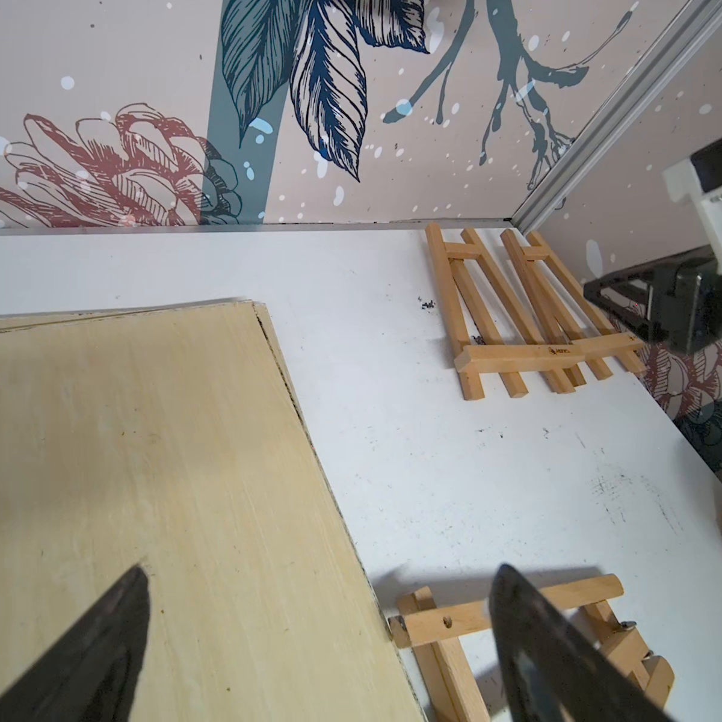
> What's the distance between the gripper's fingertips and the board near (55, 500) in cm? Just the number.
24.9
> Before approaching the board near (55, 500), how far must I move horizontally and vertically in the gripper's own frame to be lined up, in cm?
17.4 to the left, 11.5 down
